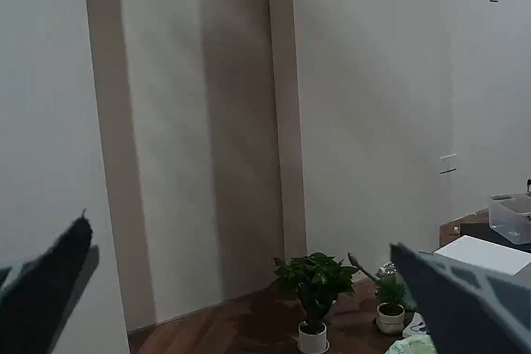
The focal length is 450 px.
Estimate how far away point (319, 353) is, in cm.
156.0
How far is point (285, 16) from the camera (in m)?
1.830
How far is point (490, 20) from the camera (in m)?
2.696
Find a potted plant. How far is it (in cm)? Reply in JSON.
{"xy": [317, 277], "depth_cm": 165.1}
